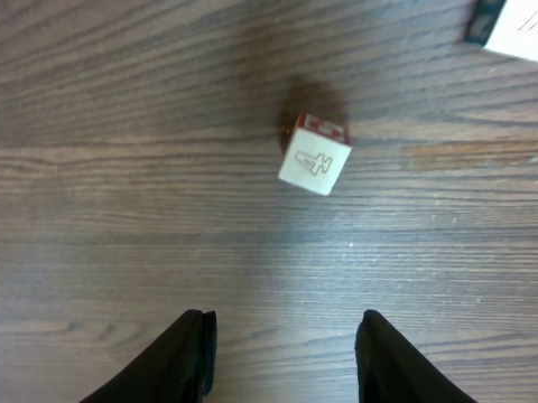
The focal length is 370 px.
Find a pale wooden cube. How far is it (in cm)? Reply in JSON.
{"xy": [321, 146], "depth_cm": 18.1}
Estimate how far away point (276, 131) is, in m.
0.211
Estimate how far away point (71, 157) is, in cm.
23.8
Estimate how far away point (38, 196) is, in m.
0.257
